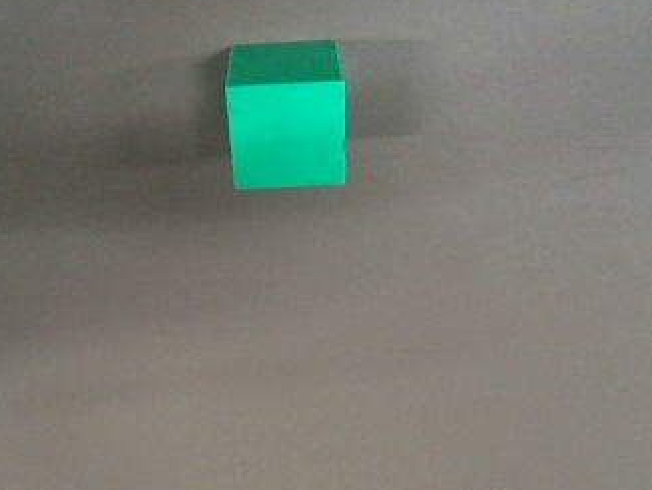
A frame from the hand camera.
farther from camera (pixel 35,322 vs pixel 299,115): Pixel 35,322
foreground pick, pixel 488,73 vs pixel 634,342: Pixel 488,73
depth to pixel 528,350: 330 mm
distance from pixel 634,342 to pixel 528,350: 44 mm
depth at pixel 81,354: 320 mm
